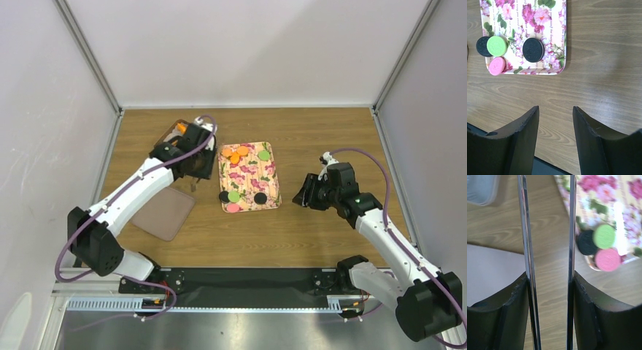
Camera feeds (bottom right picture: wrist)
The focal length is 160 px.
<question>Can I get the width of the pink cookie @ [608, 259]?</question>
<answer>4.9 cm</answer>
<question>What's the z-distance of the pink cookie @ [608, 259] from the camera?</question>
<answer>29.7 cm</answer>
